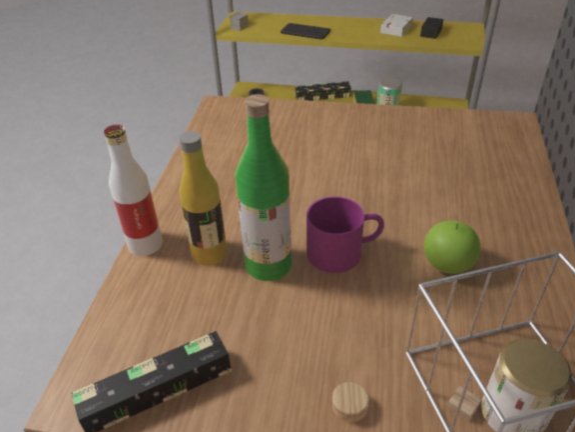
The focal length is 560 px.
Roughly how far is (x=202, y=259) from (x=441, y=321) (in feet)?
1.338

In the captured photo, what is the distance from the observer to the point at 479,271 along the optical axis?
0.690 metres

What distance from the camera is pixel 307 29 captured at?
68.52 inches

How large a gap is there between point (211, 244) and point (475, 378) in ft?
1.458

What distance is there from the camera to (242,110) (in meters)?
1.258

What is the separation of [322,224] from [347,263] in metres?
0.086

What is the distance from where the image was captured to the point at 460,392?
71.4 cm

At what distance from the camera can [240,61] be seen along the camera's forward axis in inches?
110.19

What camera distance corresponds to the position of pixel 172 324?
0.818 metres

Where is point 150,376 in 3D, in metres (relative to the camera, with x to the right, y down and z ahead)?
(-0.176, 0.205, 0.707)

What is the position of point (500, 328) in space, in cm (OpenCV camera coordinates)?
(29.5, 15.6, 79.3)

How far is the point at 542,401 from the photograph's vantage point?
61.5cm

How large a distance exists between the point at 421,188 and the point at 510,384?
0.472 meters

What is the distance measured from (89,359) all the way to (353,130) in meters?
0.699

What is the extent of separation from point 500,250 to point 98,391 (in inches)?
25.31

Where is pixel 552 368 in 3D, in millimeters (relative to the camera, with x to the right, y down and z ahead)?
(290, 167, 629)

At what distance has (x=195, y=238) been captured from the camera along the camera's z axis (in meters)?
0.867

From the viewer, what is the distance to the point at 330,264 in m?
0.874

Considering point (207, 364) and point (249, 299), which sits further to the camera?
point (249, 299)
